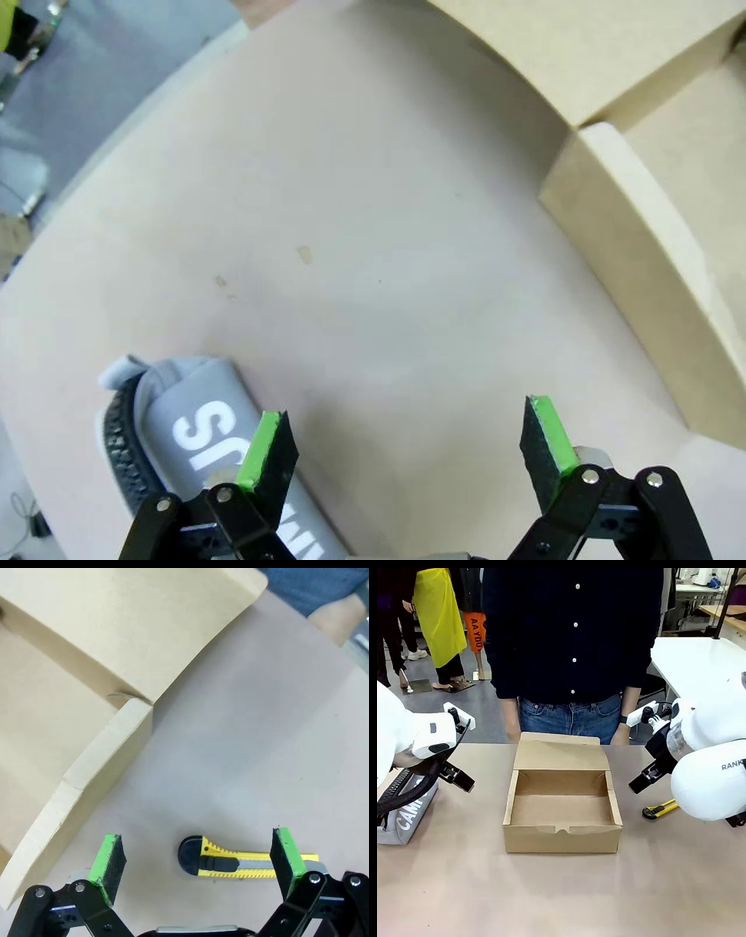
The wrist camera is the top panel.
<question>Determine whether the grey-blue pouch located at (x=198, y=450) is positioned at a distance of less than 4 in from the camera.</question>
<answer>no</answer>
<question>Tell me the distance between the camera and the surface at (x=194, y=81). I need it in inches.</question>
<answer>11.7 in</answer>
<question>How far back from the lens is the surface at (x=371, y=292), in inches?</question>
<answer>9.8 in</answer>
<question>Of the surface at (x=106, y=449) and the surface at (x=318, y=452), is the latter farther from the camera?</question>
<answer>yes</answer>
